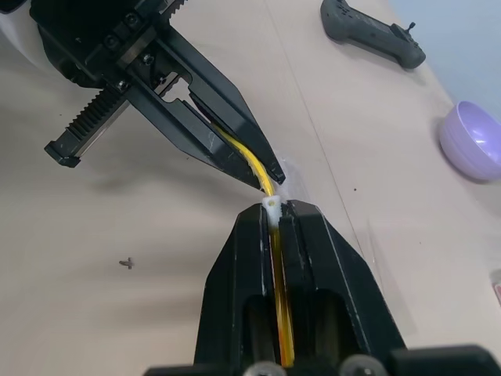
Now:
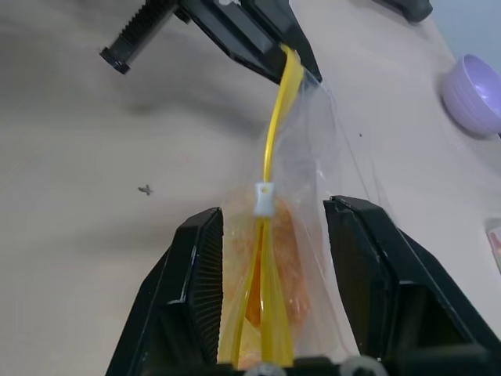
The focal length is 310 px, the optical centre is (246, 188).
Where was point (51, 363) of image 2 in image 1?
out of view
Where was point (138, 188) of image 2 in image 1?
[120, 262]
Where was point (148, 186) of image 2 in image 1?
[130, 259]
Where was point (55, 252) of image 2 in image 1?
[29, 337]
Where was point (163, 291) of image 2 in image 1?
on the gripper
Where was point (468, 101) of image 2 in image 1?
[465, 148]
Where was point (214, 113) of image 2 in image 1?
[201, 177]
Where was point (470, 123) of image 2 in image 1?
[469, 169]
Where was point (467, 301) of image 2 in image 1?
on the gripper
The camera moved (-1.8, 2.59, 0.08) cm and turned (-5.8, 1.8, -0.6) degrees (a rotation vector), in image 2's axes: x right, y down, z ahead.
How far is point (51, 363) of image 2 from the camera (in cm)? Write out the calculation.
Match in image 1: out of view, so can't triangulate
Depth ≈ 14.0 cm
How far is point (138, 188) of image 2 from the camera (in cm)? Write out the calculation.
Match in image 1: (120, 262)
Lens distortion: small
Corrected for the turn = (120, 262) rotated by (5.8, -1.8, 0.6) degrees = (110, 229)
Shift in y = 229 - 188 = 41 px
Pixels from centre = 229 - 188 = 41 px
Depth = (focal length × move down - pixels from centre × move ahead) / shift = (310 × 2.59 - 41 × 0.08) / 41 = (802.9 - 3.28) / 41 = 799.62 / 41 = 19.5 cm
